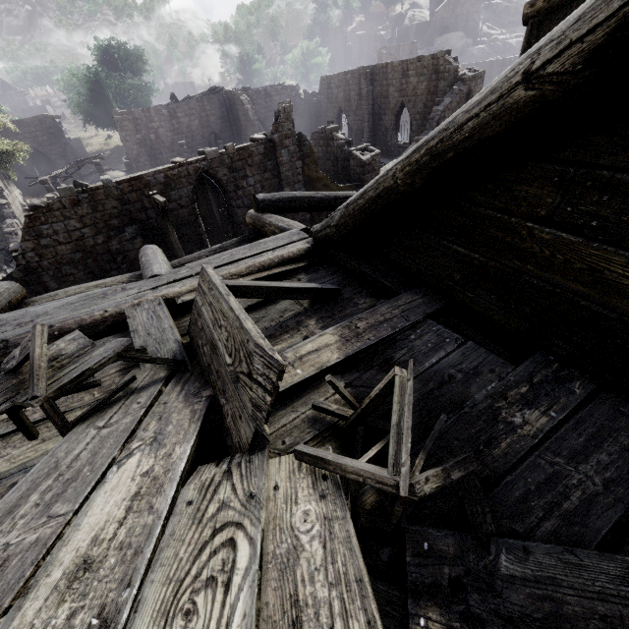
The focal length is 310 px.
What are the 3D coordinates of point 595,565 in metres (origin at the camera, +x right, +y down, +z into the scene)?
(1.08, 0.97, 1.21)

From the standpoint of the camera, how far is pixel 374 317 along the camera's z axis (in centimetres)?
278

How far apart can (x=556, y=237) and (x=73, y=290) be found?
6690mm

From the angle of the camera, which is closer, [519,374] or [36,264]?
[519,374]

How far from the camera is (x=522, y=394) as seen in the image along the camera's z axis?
2.00 meters

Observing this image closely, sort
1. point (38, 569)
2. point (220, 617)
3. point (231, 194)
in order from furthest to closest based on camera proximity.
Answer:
point (231, 194) > point (38, 569) > point (220, 617)

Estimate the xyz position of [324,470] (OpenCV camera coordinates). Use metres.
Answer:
(0.05, 0.71, 1.43)

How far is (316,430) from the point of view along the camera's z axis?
6.54 feet

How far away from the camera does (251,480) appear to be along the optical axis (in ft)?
4.70

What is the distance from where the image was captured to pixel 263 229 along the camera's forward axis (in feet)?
19.4

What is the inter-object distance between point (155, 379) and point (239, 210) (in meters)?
15.2

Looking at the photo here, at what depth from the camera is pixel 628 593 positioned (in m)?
1.14

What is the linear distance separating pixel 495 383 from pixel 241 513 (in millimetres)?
1760

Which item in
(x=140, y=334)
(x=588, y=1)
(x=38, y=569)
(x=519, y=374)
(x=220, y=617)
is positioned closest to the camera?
(x=220, y=617)

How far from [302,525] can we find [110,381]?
7.95 ft

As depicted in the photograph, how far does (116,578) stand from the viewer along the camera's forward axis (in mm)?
1020

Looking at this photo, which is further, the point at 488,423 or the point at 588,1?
the point at 488,423

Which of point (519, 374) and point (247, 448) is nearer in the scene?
point (247, 448)

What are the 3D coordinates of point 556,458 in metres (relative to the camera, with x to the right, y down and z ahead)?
(1.26, 0.75, 1.63)

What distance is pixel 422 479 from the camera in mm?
1219

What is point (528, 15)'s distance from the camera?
681 cm

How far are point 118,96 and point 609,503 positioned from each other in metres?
51.1

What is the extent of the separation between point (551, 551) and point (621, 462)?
72 cm
